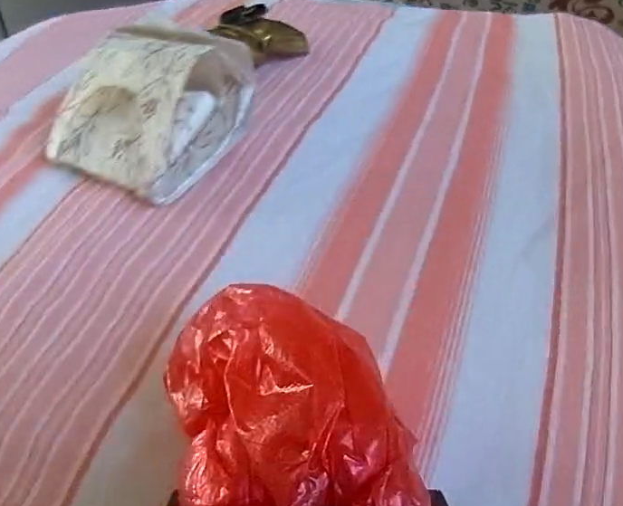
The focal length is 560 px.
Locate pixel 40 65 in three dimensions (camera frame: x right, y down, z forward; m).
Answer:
(-0.186, -0.140, 0.348)

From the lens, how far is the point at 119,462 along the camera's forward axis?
0.13 metres

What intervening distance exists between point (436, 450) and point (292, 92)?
0.19 metres

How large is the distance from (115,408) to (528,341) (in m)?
0.12

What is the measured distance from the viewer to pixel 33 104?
0.976 ft

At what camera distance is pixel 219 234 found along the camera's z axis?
192 millimetres

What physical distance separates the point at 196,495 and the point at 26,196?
0.606 feet

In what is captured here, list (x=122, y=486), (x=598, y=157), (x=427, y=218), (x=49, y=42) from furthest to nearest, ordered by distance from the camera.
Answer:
(x=49, y=42) → (x=598, y=157) → (x=427, y=218) → (x=122, y=486)

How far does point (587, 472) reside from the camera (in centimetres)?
11.8

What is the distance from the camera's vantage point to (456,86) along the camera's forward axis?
267 millimetres

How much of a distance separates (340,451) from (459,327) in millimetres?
79

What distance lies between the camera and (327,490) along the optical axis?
0.08 m

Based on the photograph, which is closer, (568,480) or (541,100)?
(568,480)

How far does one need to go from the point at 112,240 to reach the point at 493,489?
0.496ft

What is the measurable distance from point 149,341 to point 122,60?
0.403 feet

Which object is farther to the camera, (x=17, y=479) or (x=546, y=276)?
(x=546, y=276)

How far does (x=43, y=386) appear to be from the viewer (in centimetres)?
14.8

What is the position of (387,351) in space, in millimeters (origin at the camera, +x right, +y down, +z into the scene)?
(21, 27, 150)

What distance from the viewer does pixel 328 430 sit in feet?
0.29

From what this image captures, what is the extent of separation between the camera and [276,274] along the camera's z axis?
0.574 ft

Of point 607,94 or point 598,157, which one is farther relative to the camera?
point 607,94

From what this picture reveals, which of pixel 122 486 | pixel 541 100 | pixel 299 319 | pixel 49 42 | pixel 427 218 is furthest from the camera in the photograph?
pixel 49 42

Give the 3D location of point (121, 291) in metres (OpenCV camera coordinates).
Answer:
(-0.062, 0.011, 0.175)
